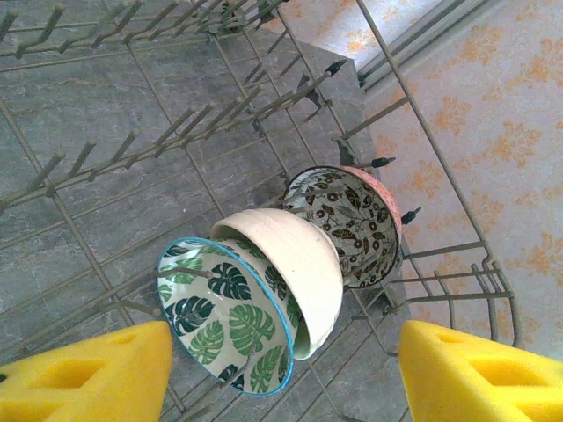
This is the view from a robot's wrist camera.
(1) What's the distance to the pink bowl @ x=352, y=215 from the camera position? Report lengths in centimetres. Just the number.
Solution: 34.6
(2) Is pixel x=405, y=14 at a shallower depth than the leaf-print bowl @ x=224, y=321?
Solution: No
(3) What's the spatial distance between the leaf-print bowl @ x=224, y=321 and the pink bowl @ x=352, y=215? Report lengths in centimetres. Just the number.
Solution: 15.8
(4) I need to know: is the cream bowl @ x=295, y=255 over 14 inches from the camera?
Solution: No
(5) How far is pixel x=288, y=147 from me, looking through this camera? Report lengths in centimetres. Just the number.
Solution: 42.2
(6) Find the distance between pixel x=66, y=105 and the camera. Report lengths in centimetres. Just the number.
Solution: 29.4
